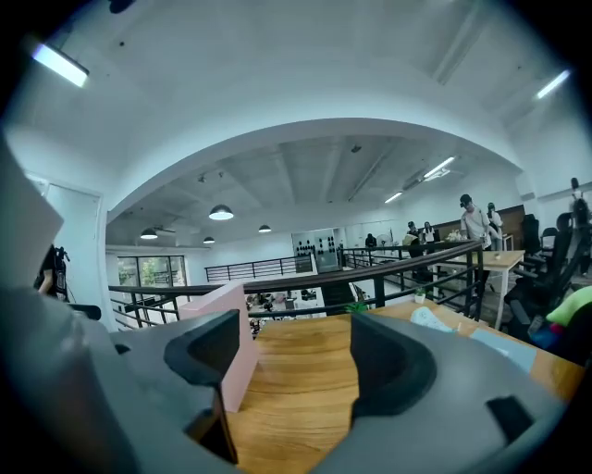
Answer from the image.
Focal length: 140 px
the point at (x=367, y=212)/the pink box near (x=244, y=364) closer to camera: The pink box near (x=244, y=364).
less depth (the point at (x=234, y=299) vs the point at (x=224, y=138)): The point at (x=234, y=299).
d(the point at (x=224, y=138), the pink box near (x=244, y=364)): 144.4 centimeters.
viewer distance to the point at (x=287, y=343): 54.3 centimeters.
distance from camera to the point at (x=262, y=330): 68.5 centimeters.
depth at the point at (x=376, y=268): 84.0 centimeters.
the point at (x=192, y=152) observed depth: 95.2 centimeters.
